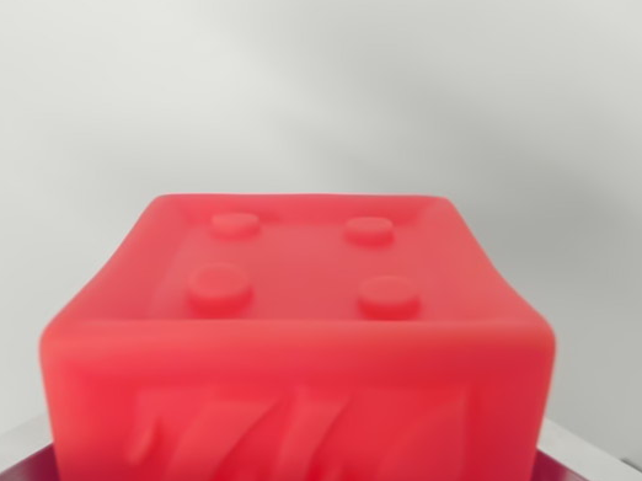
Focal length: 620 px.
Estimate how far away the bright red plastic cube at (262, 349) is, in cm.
6.8
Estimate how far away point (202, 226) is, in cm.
9.7
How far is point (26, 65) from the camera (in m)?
0.246
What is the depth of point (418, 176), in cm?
25.9
